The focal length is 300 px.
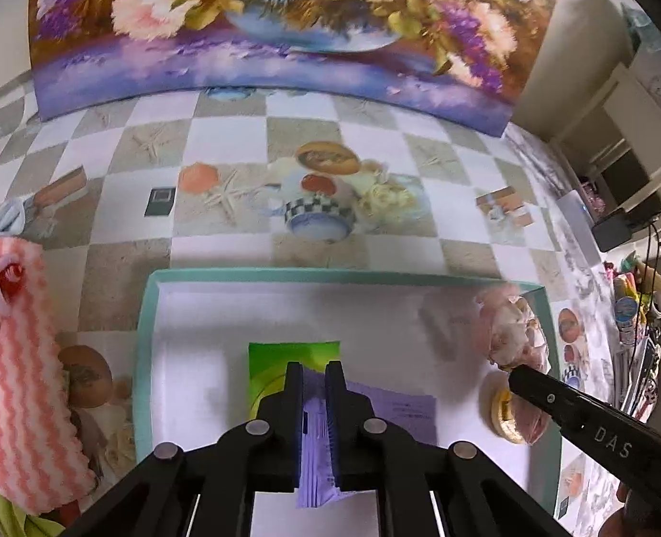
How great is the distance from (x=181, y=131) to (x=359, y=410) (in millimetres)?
246

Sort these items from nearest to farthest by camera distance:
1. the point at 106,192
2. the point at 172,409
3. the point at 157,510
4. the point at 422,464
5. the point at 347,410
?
1. the point at 157,510
2. the point at 422,464
3. the point at 347,410
4. the point at 172,409
5. the point at 106,192

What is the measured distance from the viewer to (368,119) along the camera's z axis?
10.59 inches

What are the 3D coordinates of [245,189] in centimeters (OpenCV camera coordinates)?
(-6.0, -5.8, 20.0)

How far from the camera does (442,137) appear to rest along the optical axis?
293 millimetres

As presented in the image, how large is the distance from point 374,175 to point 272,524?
0.858 ft

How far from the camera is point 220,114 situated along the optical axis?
0.741 ft

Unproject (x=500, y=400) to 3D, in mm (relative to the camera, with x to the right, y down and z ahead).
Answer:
(126, 91, 172)

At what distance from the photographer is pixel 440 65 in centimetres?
25.7

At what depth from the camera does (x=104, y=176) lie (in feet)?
0.574

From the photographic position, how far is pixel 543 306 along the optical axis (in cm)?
20.5

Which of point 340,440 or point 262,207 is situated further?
point 262,207

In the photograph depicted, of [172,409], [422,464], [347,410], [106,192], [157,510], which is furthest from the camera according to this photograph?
[106,192]

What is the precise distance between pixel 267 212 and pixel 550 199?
394 mm

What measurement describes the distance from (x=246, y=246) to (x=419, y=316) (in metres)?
0.124

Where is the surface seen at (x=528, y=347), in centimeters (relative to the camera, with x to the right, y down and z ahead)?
(12.7, 4.6, 15.1)

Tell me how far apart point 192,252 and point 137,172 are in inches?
3.54

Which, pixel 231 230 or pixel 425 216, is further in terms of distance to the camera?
pixel 425 216

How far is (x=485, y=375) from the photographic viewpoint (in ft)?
0.624

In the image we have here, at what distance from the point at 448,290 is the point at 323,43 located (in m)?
0.254

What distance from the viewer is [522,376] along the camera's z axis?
141 millimetres

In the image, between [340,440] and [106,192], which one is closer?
[340,440]

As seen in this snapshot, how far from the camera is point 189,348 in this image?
0.146m
